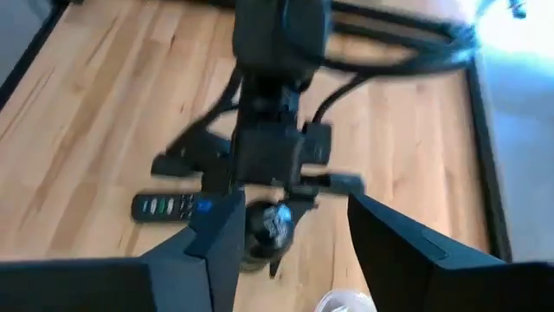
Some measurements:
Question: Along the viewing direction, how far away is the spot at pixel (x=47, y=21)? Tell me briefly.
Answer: Estimated at 46.3 cm.

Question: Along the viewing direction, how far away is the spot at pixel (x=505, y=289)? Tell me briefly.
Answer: Estimated at 4.2 cm.

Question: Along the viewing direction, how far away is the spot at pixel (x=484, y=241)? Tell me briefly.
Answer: Estimated at 40.2 cm.

